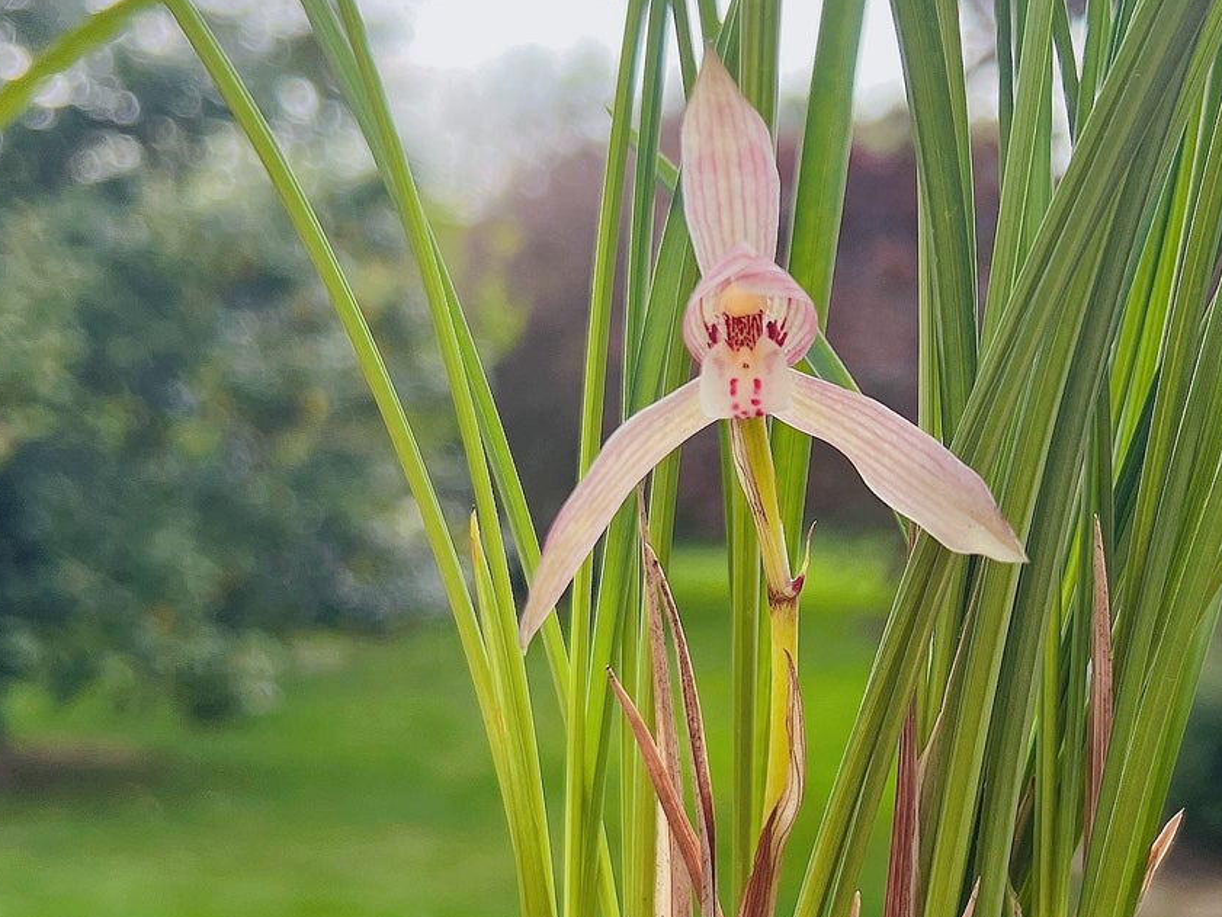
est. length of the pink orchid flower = 0.07 metres
